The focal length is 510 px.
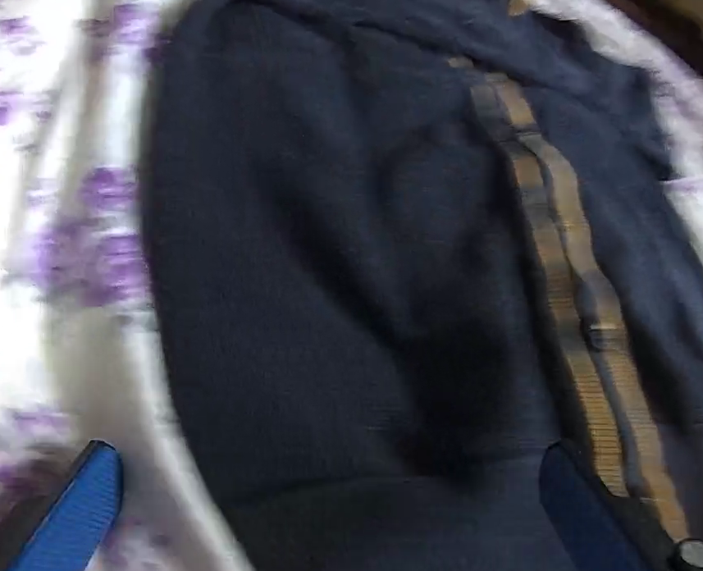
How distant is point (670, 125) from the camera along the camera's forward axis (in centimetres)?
41.2

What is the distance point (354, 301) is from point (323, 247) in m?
0.018

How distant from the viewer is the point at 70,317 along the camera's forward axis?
0.370 feet

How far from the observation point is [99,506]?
0.294 feet

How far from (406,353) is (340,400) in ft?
0.083

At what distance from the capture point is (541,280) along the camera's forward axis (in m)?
0.177

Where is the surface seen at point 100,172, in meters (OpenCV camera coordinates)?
(-0.073, -0.034, 0.132)

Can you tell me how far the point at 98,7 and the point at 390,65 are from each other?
0.136m

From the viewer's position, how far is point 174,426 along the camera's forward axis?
111 millimetres

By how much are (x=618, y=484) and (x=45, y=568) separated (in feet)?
0.543

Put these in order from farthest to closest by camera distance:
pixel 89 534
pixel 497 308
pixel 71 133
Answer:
pixel 497 308 > pixel 71 133 > pixel 89 534

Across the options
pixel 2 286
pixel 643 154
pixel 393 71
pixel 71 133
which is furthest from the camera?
pixel 643 154

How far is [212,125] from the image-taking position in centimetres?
15.5

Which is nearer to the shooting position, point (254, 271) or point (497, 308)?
point (254, 271)

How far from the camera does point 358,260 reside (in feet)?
0.485

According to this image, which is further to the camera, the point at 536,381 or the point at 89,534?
the point at 536,381

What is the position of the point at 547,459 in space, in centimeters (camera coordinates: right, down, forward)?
(4.7, 4.1, 10.8)

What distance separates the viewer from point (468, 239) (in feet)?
0.569

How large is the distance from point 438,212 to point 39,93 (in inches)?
5.64

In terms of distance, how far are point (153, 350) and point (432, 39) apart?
23.0cm

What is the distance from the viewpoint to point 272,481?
0.112 metres

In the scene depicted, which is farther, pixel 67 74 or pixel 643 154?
pixel 643 154

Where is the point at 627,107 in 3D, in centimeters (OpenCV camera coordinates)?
(23.1, -15.0, 35.6)
